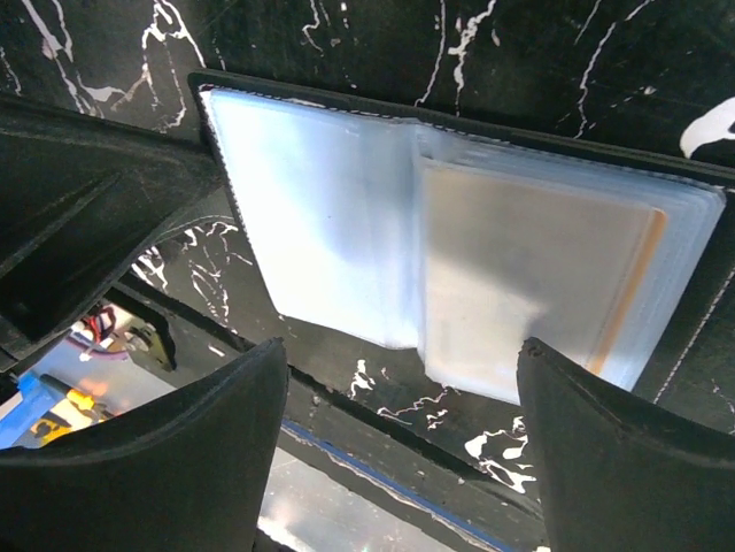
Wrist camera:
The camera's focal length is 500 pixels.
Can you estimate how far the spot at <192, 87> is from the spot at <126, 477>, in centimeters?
roughly 13.1 cm
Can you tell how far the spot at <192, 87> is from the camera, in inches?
Maybe 6.4 in.
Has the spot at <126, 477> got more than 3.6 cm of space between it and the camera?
yes
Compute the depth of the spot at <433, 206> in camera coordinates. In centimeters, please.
13.1 cm from the camera.
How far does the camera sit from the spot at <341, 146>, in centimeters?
It's about 13.7 cm away.
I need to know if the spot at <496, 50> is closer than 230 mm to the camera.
yes
